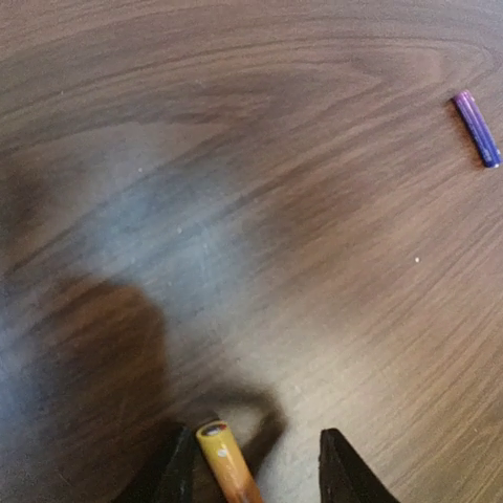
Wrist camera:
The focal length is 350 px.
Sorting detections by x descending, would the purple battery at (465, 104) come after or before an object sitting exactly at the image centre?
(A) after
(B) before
B
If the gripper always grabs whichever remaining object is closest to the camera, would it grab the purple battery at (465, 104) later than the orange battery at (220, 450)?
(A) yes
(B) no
A
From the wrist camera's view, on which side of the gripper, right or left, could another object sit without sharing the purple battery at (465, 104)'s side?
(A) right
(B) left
B
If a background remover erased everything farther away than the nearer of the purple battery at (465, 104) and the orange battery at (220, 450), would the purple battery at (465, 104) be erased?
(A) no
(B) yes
B
